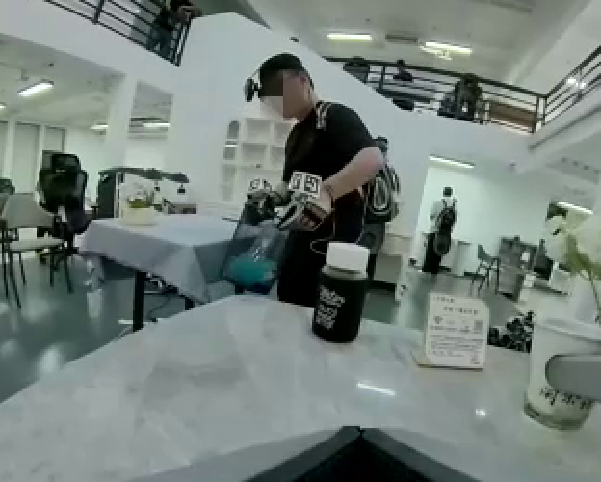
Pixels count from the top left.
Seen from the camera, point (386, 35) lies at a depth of 5.32 m.
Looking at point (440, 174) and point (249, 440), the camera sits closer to point (249, 440).
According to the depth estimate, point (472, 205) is 4.59 m from the camera.
